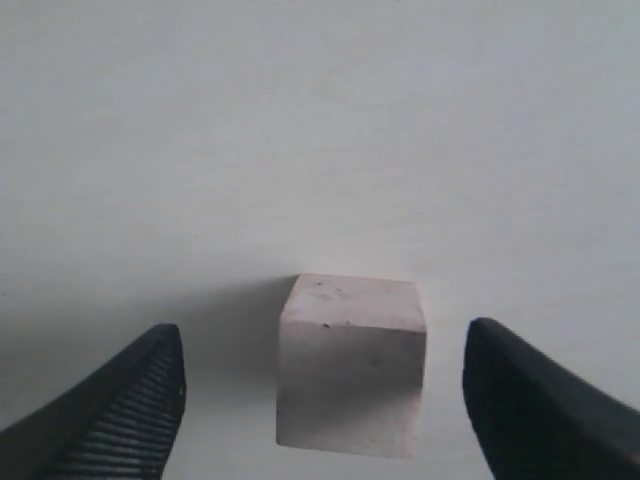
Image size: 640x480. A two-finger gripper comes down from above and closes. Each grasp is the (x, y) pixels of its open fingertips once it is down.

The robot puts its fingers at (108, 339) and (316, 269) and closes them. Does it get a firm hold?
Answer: No

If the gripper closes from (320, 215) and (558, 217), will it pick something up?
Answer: No

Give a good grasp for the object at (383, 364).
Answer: [[261, 334], [448, 350]]

